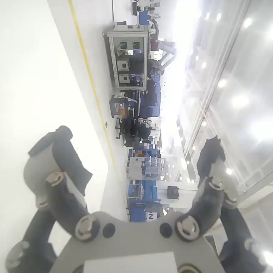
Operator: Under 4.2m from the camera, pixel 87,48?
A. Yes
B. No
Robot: A
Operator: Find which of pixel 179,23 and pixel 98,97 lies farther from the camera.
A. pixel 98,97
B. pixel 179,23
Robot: B
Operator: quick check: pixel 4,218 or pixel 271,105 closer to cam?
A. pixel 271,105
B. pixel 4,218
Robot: B
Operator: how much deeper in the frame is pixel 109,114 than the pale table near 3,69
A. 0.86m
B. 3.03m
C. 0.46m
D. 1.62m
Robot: B
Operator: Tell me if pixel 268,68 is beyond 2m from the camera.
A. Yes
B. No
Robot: A
